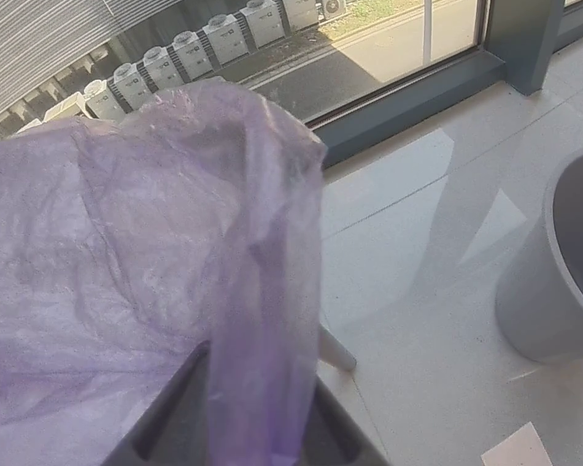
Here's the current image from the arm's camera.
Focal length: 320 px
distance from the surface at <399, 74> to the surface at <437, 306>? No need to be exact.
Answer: 48 cm
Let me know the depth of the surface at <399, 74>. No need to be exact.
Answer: 64 cm
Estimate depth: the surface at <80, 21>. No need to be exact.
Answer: 33 cm
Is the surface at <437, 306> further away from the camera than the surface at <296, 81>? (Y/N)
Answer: N
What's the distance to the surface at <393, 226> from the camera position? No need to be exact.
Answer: 57 cm
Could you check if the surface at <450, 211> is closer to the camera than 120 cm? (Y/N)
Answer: Y
